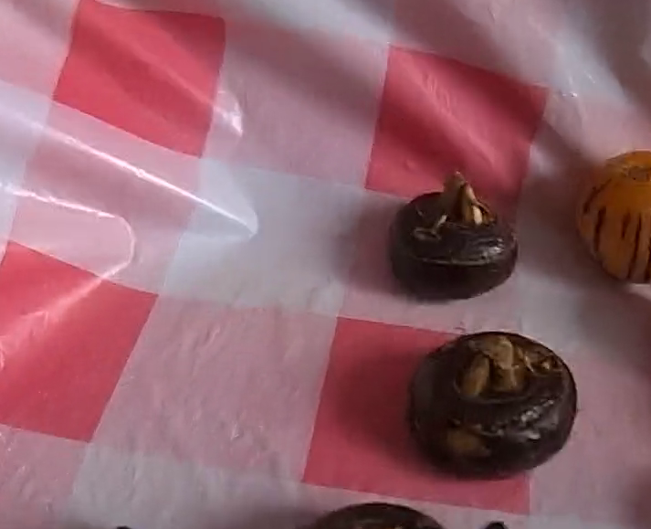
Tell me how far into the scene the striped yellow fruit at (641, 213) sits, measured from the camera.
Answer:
Estimated at 158 mm.
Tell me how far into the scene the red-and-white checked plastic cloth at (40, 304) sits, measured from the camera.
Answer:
Estimated at 154 mm.
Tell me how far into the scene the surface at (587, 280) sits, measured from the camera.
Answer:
Estimated at 183 mm.
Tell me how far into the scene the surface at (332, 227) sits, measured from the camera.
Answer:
Estimated at 192 mm.
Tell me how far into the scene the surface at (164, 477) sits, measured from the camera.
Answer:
Estimated at 126 mm.
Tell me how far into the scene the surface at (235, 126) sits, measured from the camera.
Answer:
Estimated at 193 mm.
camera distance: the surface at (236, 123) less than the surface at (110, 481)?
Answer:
no
